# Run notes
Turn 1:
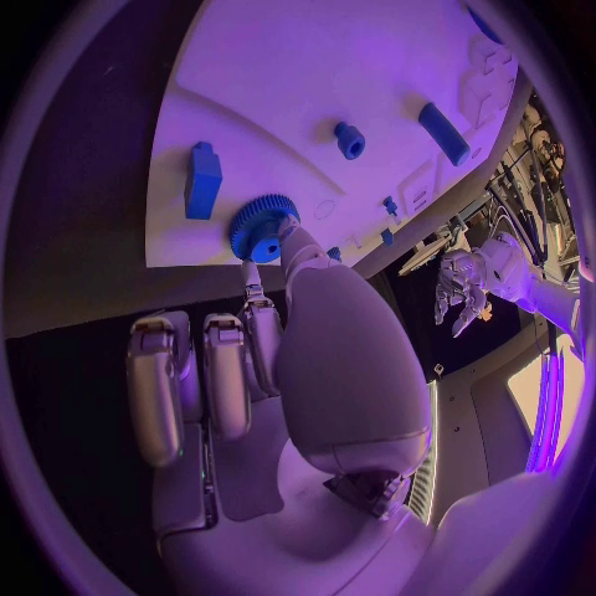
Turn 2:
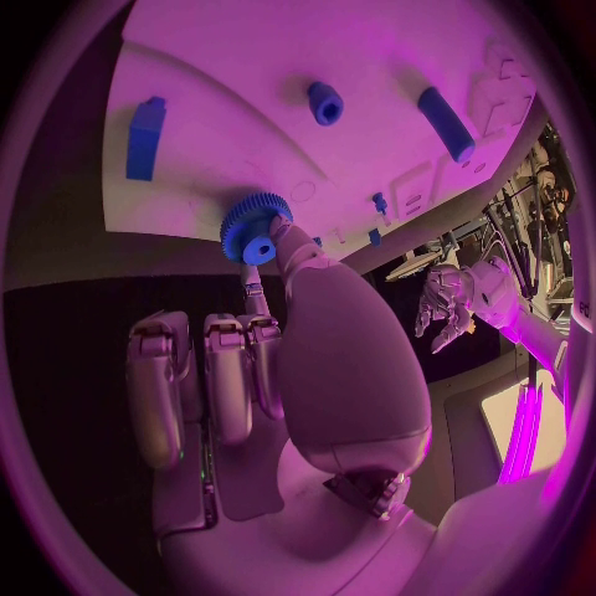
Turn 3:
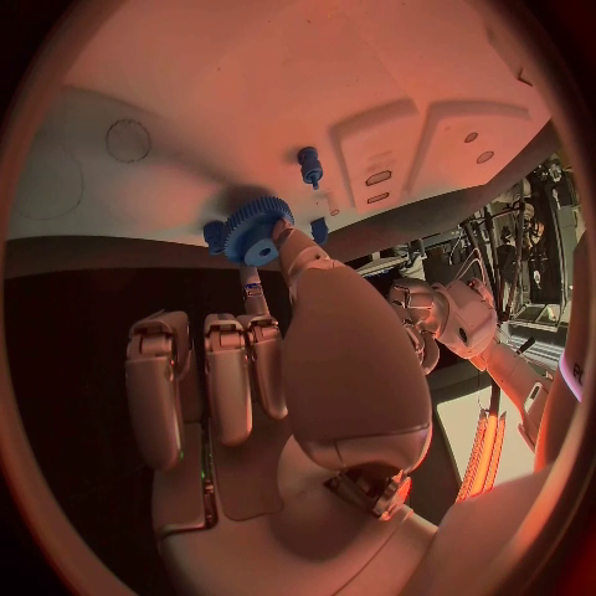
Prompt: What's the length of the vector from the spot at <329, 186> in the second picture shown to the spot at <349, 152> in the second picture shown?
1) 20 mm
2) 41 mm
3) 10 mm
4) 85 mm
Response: 2

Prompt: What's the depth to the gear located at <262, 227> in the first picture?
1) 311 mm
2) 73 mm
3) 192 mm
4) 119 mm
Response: 4

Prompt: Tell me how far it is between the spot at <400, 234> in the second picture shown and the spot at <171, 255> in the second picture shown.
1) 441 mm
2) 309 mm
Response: 1

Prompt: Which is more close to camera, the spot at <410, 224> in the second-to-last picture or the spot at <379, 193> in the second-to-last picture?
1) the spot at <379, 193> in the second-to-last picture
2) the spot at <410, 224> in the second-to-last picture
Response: 1

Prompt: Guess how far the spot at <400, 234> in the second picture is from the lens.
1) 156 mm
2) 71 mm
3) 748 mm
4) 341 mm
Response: 4

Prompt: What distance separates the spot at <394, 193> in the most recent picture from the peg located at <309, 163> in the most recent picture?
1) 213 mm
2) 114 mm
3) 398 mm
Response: 2

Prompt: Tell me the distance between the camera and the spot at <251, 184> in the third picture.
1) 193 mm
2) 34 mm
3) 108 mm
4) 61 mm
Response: 3

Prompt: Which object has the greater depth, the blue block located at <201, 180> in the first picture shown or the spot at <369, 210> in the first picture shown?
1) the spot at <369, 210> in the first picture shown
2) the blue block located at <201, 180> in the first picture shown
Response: 1

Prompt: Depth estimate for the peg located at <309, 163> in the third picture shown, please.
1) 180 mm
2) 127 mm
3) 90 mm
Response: 3

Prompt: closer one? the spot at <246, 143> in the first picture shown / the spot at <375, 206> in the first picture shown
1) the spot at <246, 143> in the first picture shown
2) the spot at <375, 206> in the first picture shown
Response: 1

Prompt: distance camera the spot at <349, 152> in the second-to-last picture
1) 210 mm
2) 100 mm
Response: 2

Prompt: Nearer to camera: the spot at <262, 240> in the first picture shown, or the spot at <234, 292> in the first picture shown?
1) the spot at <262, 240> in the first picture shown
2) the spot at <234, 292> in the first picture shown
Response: 1

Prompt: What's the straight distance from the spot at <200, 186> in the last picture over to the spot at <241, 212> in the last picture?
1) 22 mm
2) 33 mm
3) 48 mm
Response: 2

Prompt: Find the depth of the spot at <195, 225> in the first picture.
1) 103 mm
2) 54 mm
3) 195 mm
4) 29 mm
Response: 1

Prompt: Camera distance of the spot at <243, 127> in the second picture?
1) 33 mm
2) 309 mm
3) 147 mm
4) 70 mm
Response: 4

